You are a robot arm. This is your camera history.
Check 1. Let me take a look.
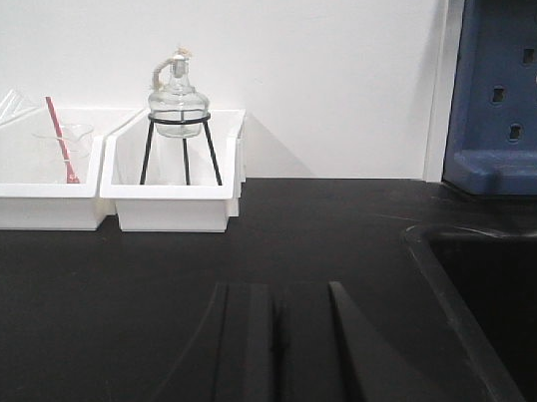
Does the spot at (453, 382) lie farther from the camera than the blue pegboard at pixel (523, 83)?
Nope.
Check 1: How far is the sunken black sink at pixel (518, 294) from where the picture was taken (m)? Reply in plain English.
Looks like 0.528 m.
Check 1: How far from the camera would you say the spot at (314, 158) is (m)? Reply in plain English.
It's roughly 0.793 m from the lens.
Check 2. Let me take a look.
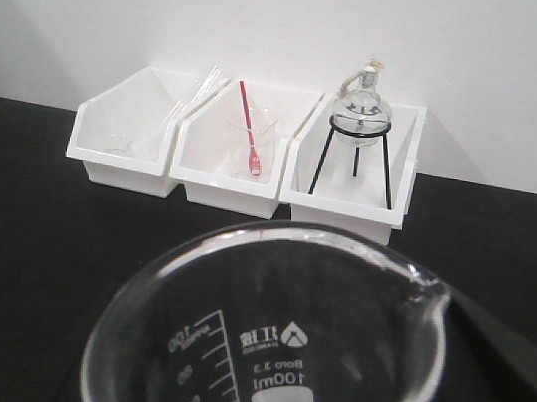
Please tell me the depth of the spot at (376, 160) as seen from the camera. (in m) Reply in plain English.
Close to 0.747 m.
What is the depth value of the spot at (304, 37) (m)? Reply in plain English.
Maybe 0.736 m.
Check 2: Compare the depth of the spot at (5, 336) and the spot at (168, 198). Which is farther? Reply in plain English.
The spot at (168, 198).
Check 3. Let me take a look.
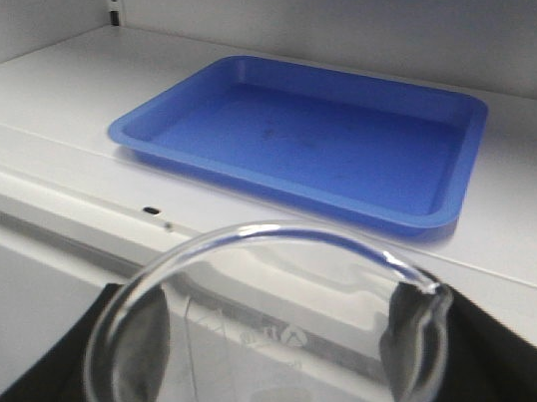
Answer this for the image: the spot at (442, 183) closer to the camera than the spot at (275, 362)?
Nope.
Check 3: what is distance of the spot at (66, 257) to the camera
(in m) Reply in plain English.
The camera is 0.452 m from the spot at (66, 257).
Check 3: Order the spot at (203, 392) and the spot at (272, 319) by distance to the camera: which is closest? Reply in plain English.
The nearer one is the spot at (203, 392).
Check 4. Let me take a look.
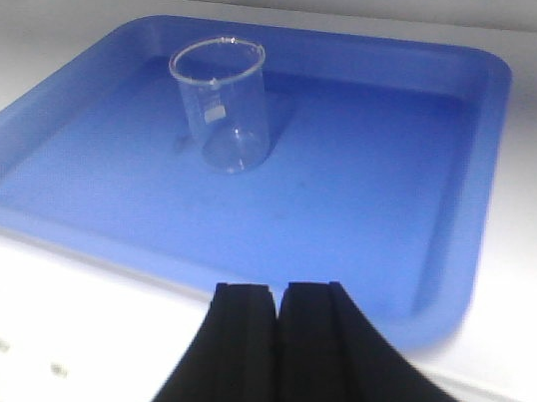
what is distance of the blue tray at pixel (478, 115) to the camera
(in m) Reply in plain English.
Somewhere near 0.314 m.
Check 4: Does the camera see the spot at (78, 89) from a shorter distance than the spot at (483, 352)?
Nope.
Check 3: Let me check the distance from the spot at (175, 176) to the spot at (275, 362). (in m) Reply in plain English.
Somewhere around 0.337 m.
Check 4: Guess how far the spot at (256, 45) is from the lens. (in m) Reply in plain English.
It's 0.306 m away.
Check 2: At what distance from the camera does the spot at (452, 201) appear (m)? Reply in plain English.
Its depth is about 0.723 m.
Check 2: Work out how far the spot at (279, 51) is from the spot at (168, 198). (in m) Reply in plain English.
The distance is about 0.284 m.
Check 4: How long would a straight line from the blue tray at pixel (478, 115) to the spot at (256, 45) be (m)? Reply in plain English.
Straight line: 0.149 m.
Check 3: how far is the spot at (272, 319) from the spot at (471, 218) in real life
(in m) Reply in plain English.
I get 0.227 m.
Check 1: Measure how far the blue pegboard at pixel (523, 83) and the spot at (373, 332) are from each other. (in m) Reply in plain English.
I get 0.743 m.
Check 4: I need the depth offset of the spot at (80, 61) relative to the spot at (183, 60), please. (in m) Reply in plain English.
The spot at (80, 61) is farther by 0.090 m.
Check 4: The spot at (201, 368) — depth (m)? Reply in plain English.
Looks like 0.082 m.
